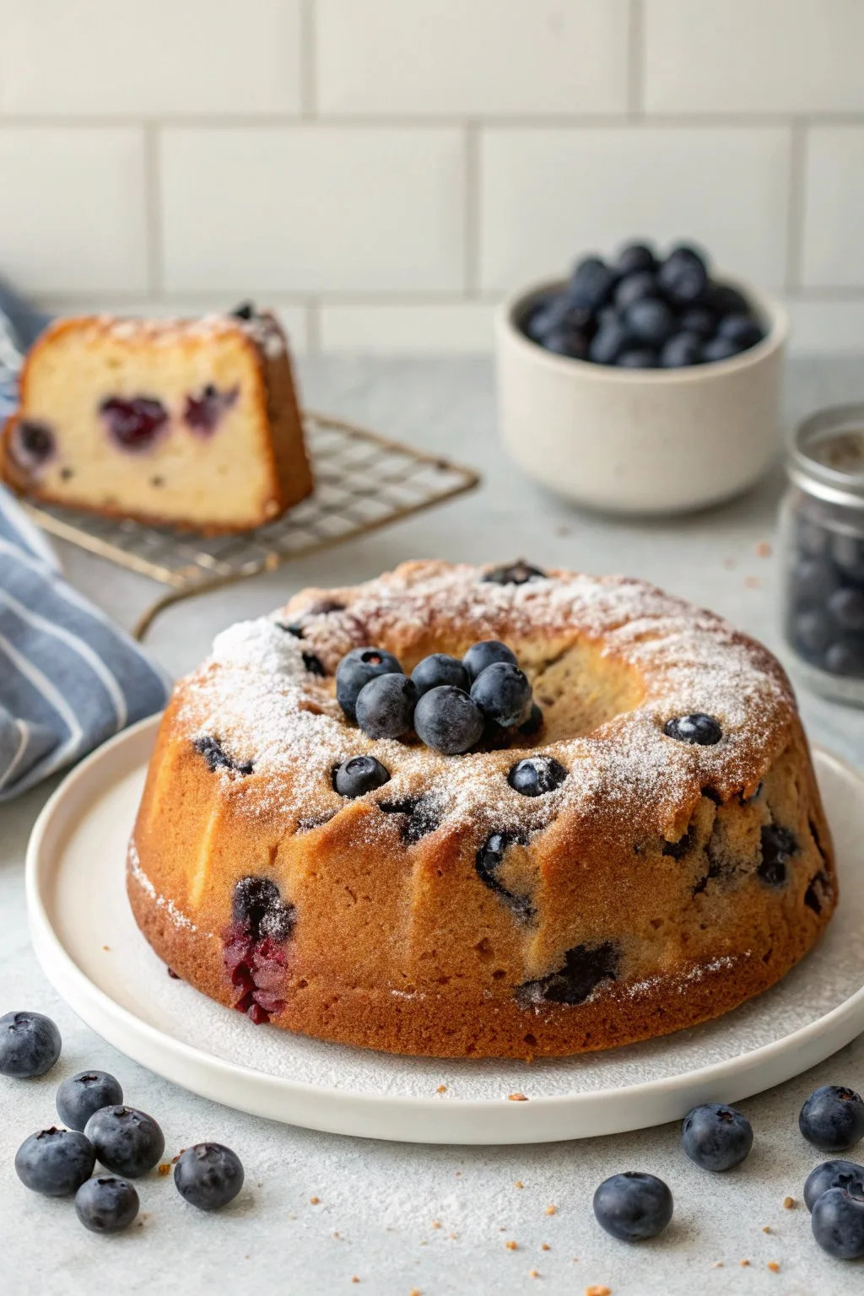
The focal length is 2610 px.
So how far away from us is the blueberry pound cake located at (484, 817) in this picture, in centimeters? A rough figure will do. 75
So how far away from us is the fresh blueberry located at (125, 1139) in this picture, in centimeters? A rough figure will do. 72
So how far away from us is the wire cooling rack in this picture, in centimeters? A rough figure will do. 107
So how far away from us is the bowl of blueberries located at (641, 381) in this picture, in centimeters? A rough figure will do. 105
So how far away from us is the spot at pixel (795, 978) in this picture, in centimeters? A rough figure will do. 78
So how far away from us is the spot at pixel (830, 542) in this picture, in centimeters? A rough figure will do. 95
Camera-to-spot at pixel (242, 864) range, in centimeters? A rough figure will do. 76
